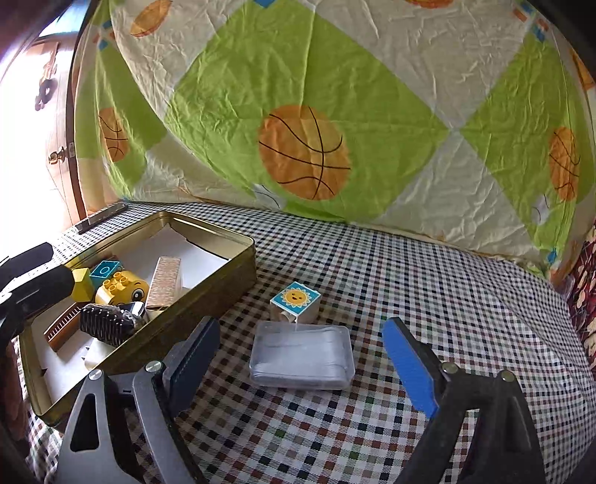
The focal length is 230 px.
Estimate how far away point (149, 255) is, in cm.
27.5
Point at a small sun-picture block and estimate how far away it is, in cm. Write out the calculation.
Pixel: (297, 303)
Opposite edges: (270, 299), (319, 304)
Span in the image = √((319 - 270)² + (304 - 299)²) = 49 px
Actual span ≈ 4.5 cm
Depth = focal length × actual span / span in the image = 230 × 4.5 / 49 = 21.1 cm
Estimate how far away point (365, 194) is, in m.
0.351
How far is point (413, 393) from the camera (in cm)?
6.7
